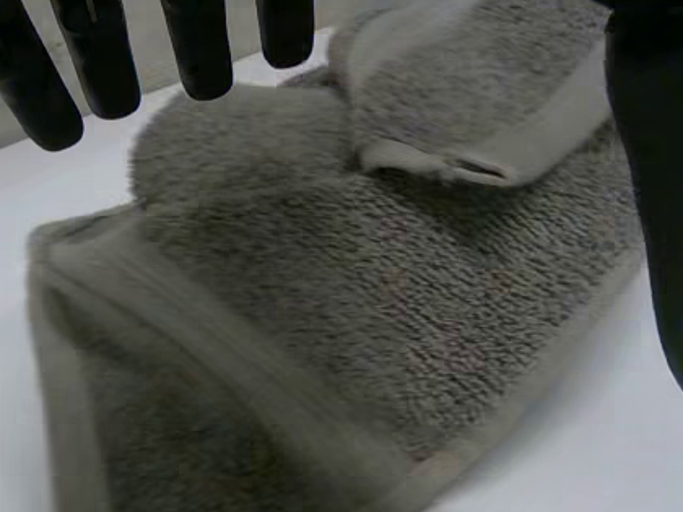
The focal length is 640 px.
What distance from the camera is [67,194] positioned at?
1.678ft

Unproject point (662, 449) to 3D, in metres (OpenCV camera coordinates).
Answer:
(0.123, 0.075, 0.247)

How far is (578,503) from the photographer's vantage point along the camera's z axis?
22.9 cm

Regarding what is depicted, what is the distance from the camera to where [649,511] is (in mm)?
225

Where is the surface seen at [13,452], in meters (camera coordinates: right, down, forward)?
(-0.148, 0.089, 0.274)

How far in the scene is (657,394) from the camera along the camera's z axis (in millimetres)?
269

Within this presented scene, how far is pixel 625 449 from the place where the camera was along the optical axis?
247mm

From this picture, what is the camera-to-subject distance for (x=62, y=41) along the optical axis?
0.673m

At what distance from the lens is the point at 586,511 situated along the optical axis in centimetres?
22.6

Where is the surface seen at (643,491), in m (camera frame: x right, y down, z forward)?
(0.109, 0.086, 0.231)

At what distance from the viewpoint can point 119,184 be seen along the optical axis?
0.517 meters

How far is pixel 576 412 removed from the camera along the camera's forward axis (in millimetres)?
264
